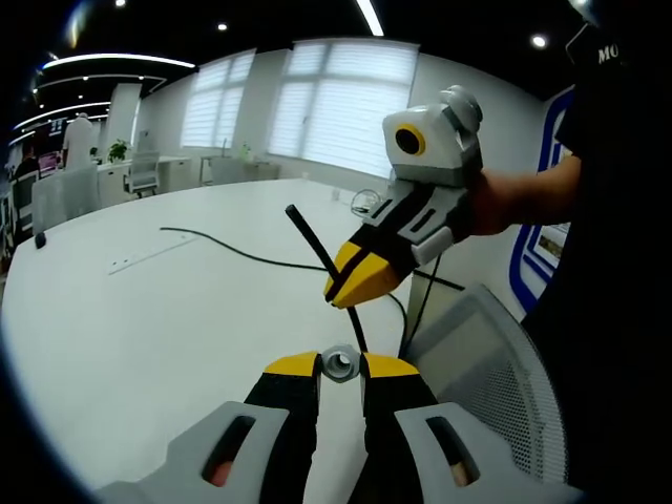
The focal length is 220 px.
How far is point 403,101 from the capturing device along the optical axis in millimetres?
1994

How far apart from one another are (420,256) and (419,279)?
250.3cm

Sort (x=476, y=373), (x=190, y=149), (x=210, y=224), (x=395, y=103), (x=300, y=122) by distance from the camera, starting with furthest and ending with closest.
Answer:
(x=190, y=149)
(x=300, y=122)
(x=395, y=103)
(x=210, y=224)
(x=476, y=373)

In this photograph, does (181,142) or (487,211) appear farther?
(181,142)

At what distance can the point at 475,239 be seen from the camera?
210.8 cm

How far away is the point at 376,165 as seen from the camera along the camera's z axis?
2.35 metres

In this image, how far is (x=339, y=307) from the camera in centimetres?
15.7

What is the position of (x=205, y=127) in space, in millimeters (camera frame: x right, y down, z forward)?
(-2509, -2388, 3095)

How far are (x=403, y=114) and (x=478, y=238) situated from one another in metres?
2.44

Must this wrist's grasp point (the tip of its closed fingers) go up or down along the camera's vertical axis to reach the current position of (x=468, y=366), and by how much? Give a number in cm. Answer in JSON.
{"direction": "down", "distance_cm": 9.0}

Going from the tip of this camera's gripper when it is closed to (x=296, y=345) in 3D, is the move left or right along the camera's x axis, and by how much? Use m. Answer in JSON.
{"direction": "left", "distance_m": 0.068}

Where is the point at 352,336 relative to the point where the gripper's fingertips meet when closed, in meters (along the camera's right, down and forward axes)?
(0.019, 0.080, 0.245)

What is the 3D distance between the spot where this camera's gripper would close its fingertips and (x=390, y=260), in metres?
0.07

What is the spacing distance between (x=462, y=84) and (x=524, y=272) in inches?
81.74

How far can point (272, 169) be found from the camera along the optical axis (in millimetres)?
2637

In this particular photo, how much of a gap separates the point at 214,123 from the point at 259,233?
150.25 inches

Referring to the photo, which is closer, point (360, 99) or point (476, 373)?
point (476, 373)

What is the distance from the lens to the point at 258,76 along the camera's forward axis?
246.0cm

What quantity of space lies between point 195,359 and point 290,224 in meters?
0.63

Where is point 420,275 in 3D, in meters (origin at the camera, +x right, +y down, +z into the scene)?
(0.987, 0.250, 2.565)

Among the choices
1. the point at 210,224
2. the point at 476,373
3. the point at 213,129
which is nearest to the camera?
the point at 476,373

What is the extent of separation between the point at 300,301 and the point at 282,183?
1468 millimetres

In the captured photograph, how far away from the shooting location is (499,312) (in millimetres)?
230

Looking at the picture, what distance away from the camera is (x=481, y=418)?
156mm

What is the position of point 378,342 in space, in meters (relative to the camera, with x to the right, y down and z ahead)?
(0.068, 0.151, 0.358)

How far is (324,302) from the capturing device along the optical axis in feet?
1.41
